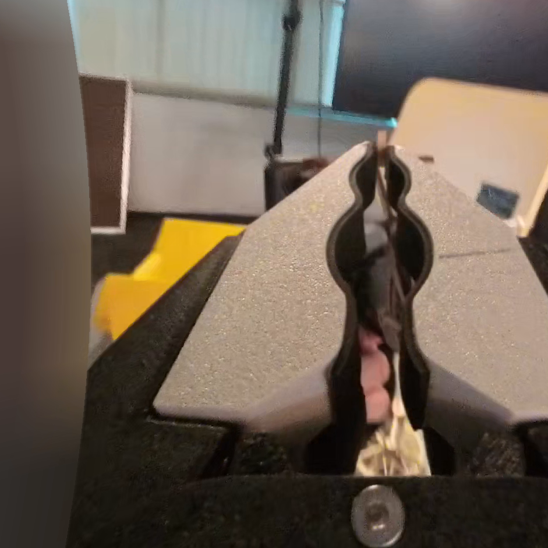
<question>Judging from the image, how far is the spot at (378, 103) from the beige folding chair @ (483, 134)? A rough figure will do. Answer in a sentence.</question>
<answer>Measured point to point, the spot at (378, 103) and the beige folding chair @ (483, 134) are 39 inches apart.</answer>
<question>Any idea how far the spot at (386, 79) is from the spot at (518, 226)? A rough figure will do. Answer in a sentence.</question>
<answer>The estimated distance from the spot at (518, 226) to the spot at (386, 79) is 45 inches.</answer>
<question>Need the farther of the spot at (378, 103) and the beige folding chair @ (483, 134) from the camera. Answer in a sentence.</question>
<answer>Between the beige folding chair @ (483, 134) and the spot at (378, 103), the one that lies farther from the camera is the spot at (378, 103).</answer>
